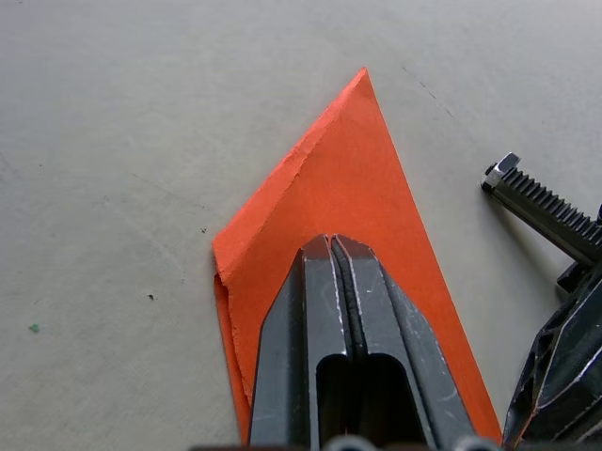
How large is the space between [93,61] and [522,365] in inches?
6.41

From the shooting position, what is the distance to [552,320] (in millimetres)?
129

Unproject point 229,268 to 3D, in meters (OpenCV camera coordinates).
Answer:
(-0.017, 0.011, 0.090)

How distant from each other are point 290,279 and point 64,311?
47 mm

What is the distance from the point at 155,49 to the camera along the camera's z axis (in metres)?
0.11

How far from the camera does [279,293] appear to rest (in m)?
0.07

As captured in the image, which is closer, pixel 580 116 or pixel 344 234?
pixel 344 234

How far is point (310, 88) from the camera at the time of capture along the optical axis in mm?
128

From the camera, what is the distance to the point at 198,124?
10.5 cm

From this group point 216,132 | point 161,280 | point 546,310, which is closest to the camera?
point 161,280

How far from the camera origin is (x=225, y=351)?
8.4 centimetres

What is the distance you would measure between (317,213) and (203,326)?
44 mm

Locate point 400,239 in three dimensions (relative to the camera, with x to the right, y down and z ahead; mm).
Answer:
(31, 5, 118)

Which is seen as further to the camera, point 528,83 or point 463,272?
point 528,83

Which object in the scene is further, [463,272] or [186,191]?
[463,272]

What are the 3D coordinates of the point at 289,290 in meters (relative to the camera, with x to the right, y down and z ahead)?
(-0.002, 0.013, 0.074)

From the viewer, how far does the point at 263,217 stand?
9.9 cm

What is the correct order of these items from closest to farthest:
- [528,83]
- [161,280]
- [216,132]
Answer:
[161,280], [216,132], [528,83]

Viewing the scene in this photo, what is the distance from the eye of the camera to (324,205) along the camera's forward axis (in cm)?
10.9

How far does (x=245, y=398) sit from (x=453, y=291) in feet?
0.25

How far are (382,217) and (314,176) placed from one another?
26mm

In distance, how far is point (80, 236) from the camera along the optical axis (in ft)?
0.27
